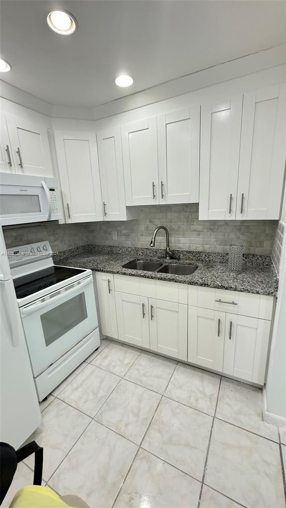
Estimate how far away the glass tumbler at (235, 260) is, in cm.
174.6
